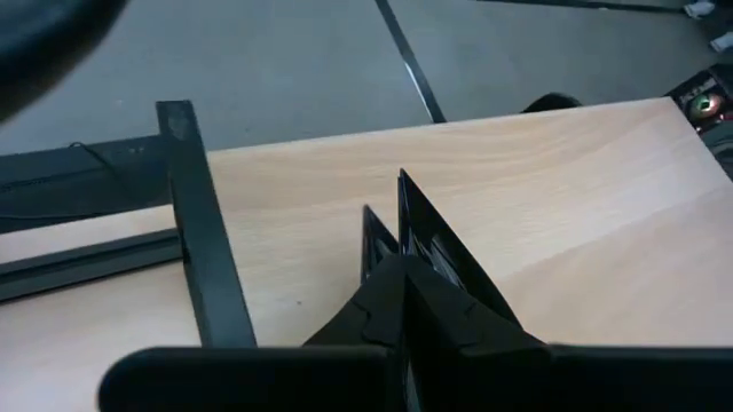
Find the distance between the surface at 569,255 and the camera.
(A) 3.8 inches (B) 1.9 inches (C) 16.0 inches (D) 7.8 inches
(D) 7.8 inches
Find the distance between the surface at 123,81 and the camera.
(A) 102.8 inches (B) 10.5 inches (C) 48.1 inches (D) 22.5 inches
(C) 48.1 inches
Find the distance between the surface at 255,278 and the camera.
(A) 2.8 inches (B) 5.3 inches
(B) 5.3 inches
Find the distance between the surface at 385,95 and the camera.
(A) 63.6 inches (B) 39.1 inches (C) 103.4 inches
(A) 63.6 inches
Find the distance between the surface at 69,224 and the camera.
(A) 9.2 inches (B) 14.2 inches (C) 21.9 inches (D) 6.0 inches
(A) 9.2 inches
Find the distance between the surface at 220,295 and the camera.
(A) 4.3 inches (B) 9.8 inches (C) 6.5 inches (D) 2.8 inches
(A) 4.3 inches
